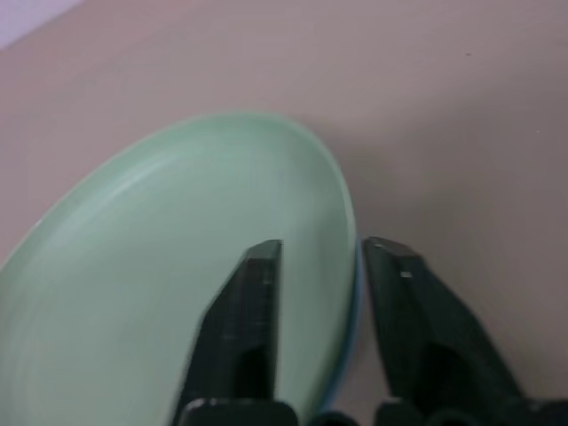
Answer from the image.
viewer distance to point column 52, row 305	19.1 cm.
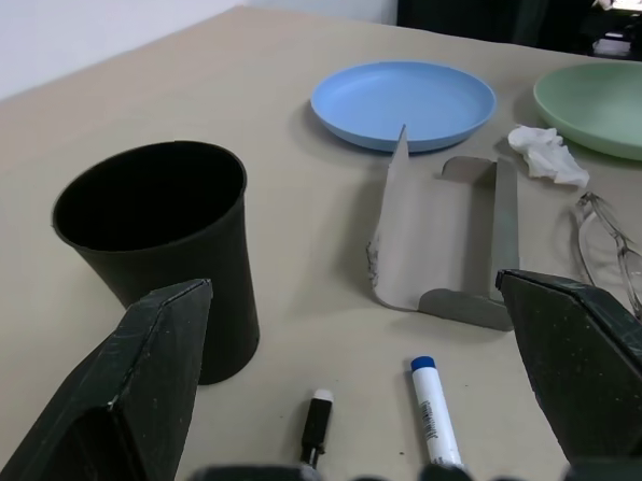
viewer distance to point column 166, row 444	7.1 cm.
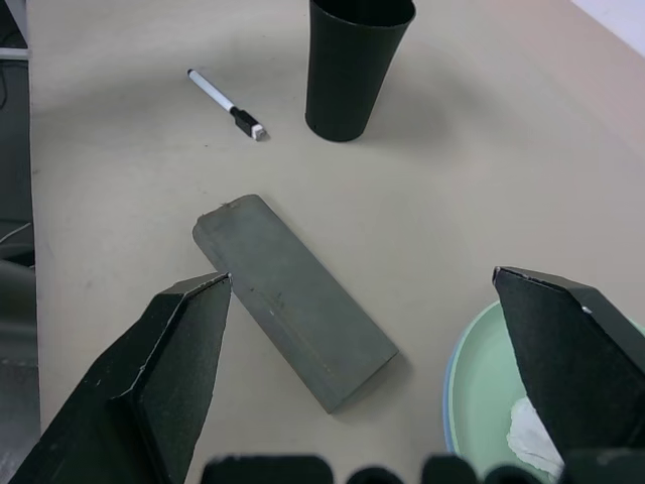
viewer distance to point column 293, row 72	42.3 cm.
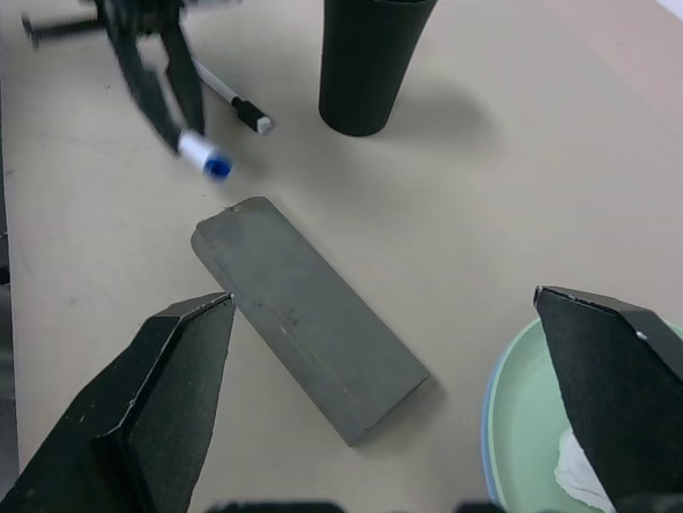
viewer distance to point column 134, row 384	6.4 cm.
